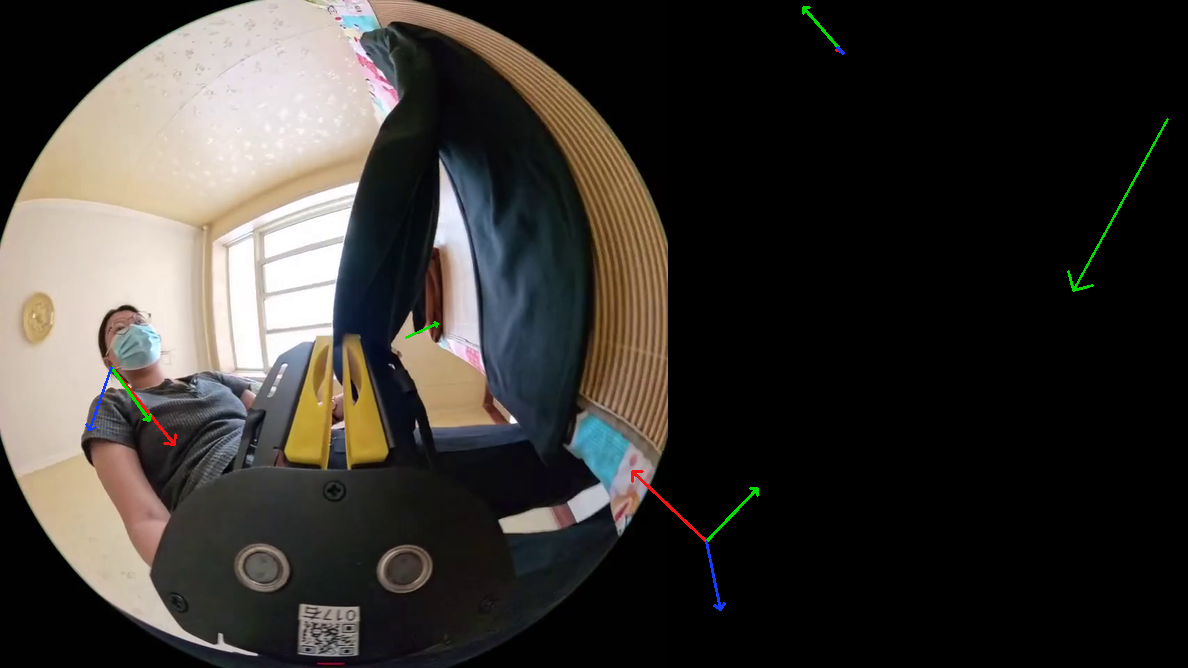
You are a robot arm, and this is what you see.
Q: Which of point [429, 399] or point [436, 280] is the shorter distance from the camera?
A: Point [436, 280] sits closer.
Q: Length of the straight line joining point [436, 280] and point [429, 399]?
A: Around 1.56 meters, point to point.
